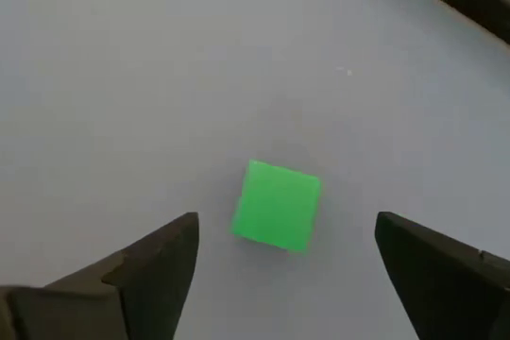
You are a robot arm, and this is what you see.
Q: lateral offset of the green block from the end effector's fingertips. left 0.4 centimeters
